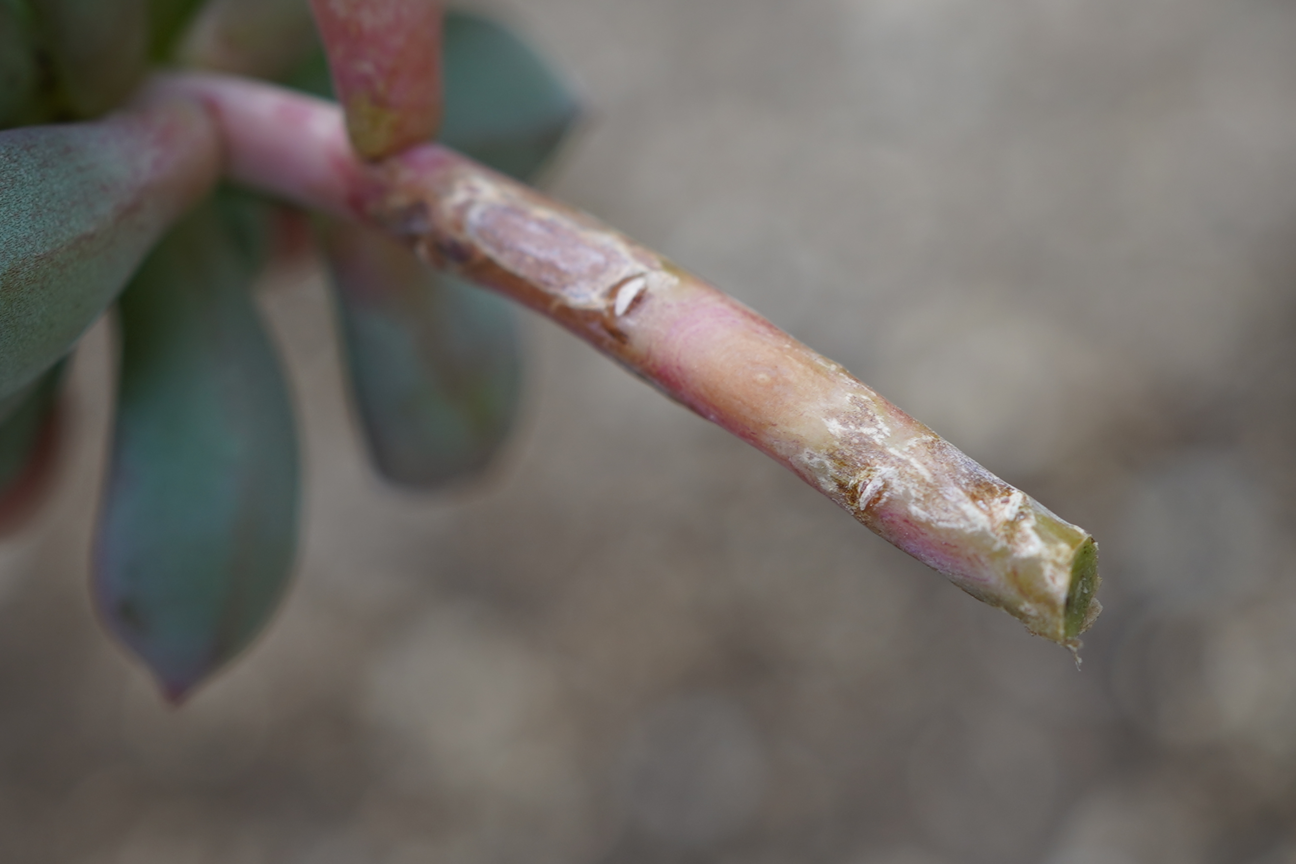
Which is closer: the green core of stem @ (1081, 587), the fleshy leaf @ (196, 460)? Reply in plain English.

Between the green core of stem @ (1081, 587) and the fleshy leaf @ (196, 460), the one more in the foreground is the green core of stem.

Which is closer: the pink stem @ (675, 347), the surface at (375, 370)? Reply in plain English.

Between the pink stem @ (675, 347) and the surface at (375, 370), the one more in the foreground is the pink stem @ (675, 347).

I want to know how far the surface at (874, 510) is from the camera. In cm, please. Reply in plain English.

Seen from the camera, the surface at (874, 510) lies at a depth of 7.1 centimetres.

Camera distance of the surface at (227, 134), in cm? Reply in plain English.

From the viewpoint of this photo, the surface at (227, 134) is 9.7 centimetres away.

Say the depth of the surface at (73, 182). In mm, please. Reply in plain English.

The surface at (73, 182) sits 83 millimetres from the camera.

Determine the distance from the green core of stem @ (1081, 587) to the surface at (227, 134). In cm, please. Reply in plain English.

The estimated distance from the surface at (227, 134) to the green core of stem @ (1081, 587) is 6.3 centimetres.

